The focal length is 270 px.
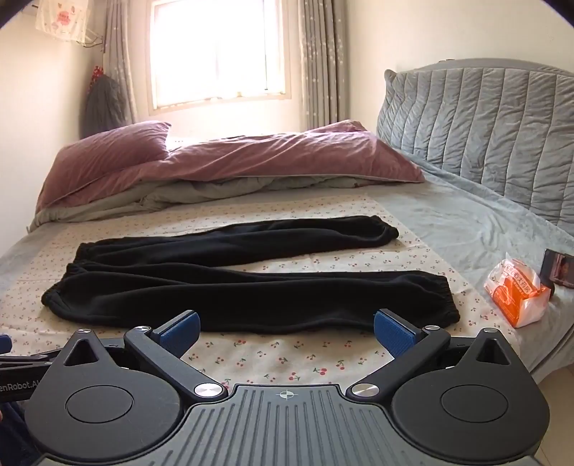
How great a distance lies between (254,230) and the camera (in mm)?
685

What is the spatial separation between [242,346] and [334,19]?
2.99m

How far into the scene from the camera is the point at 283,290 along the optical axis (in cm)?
42.5

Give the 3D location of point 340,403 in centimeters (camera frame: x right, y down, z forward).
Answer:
(1.2, 3.6, 5.2)

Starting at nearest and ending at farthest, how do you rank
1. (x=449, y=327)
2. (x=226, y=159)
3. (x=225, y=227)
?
(x=449, y=327) → (x=225, y=227) → (x=226, y=159)

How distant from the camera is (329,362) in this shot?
0.34 metres

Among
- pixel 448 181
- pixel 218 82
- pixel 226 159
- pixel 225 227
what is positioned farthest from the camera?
pixel 218 82

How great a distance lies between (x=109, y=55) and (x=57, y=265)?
251.7 centimetres

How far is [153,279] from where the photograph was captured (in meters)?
0.46

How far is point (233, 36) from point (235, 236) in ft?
8.80

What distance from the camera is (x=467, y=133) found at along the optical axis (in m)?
0.93

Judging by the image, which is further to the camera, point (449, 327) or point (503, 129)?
point (503, 129)

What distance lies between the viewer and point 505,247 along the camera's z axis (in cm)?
57.3

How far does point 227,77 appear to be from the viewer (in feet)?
7.60

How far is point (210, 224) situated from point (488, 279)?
0.71 metres

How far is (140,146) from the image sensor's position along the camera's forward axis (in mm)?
889

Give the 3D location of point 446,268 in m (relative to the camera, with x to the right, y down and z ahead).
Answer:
(0.349, 0.047, 0.515)

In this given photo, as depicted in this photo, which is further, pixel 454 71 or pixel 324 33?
pixel 324 33

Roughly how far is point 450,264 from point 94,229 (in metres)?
1.08

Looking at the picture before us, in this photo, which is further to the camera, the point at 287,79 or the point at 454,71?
the point at 287,79

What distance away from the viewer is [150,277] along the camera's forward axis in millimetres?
458

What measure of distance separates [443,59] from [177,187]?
1.57 metres

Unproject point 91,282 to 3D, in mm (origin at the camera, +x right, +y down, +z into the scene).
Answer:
(-419, 76, 455)
